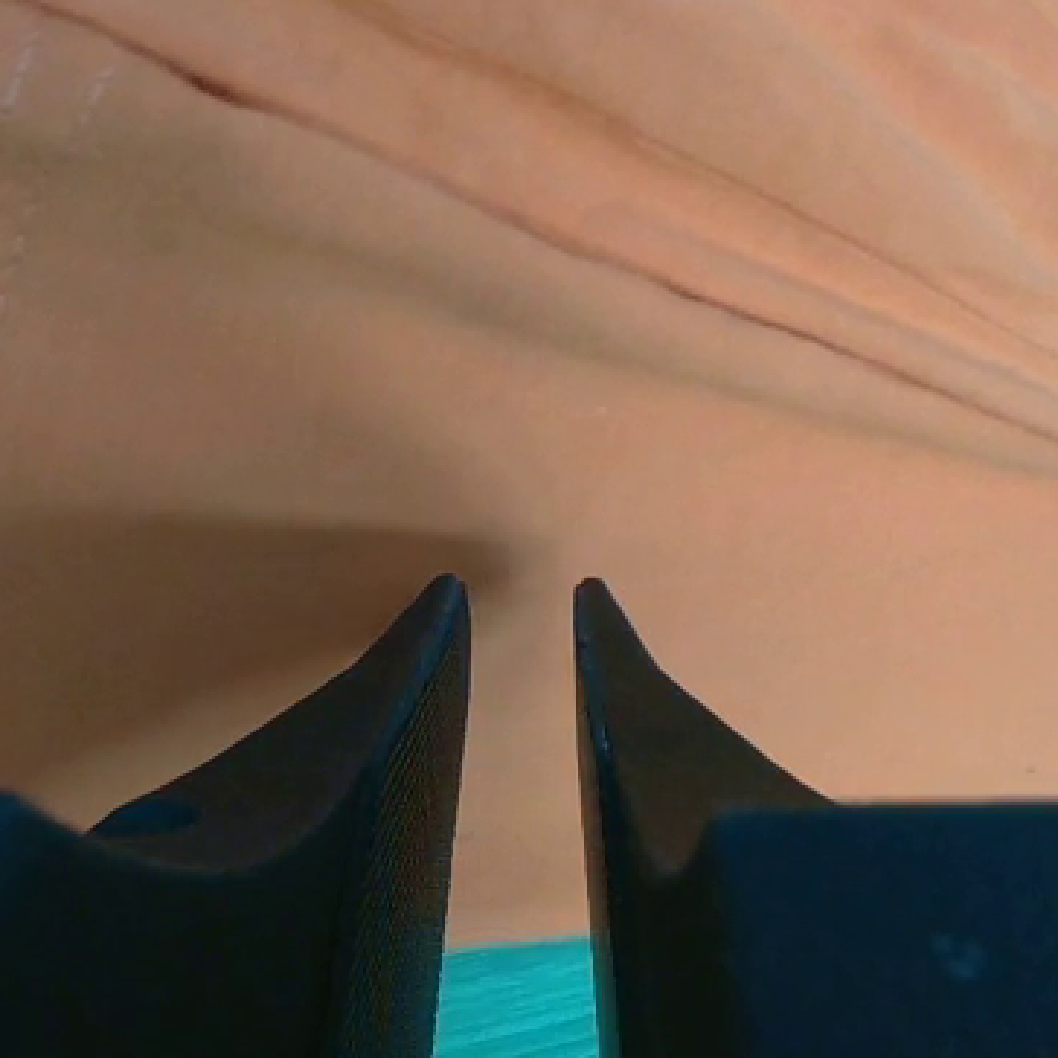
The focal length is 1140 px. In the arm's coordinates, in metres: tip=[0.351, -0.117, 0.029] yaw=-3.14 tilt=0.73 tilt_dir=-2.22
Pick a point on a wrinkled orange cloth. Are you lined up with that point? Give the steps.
Wrinkled orange cloth: at (876, 202)
Going straight down, the gripper lands at: (470, 568)
Error right in the picture: about 0.067 m
Error up in the picture: about 0.048 m
Picture right, in the arm's axes = (cos(yaw), sin(yaw)) = (cos(-3.14), sin(-3.14)) = (-1.000, -0.002)
Picture up, in the arm's axes = (-sin(yaw), cos(yaw)) = (0.002, -1.000)
Move = error right * picture right + error up * picture up = 0.067 * (-1.000, -0.002) + 0.048 * (0.002, -1.000) = (-0.067, -0.048) m
Target = tip + move = (0.351, -0.117) + (-0.067, -0.048) = (0.284, -0.165) m
Length of the move = sqrt((-0.067)^2 + (-0.048)^2) = 0.082 m
Lined up (within 0.02 m)? 0.082 >= 0.02, so no
